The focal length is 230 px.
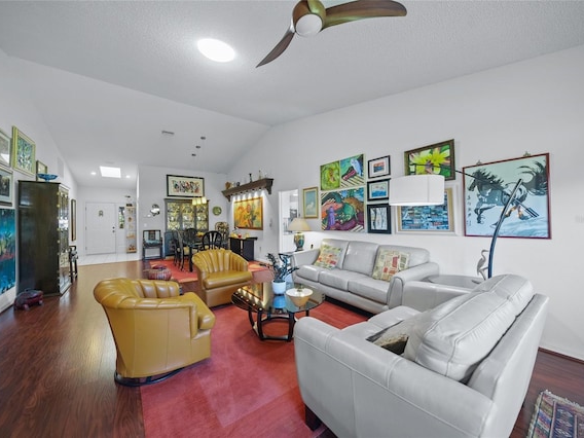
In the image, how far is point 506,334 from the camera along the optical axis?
1.13 m

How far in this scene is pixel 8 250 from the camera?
3162mm

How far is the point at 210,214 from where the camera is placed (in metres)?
8.36

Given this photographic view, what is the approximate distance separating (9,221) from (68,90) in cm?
242

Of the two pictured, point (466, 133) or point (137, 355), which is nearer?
point (137, 355)

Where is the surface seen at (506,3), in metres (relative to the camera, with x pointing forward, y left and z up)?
(1.95, -1.72, 1.74)

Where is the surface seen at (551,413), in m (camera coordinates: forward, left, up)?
(1.62, -1.72, -1.30)

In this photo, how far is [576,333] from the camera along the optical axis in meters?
2.30

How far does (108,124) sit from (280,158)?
390 cm

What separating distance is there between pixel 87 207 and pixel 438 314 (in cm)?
1106

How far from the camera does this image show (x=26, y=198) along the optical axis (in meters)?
3.51

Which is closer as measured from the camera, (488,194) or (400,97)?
(488,194)

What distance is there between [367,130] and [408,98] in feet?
2.29

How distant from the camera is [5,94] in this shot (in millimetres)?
3162

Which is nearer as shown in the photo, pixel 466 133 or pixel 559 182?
pixel 559 182

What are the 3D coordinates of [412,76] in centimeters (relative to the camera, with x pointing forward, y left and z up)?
(304, -153, 183)

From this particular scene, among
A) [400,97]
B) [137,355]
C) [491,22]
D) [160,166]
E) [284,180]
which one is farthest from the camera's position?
[160,166]

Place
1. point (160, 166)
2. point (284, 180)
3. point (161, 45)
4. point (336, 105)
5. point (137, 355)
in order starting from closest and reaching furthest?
1. point (137, 355)
2. point (161, 45)
3. point (336, 105)
4. point (284, 180)
5. point (160, 166)

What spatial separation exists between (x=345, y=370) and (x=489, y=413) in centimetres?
54

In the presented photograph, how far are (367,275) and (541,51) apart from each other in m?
3.00

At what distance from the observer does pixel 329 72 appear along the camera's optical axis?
311cm

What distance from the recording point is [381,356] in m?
1.07

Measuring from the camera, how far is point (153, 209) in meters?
7.38
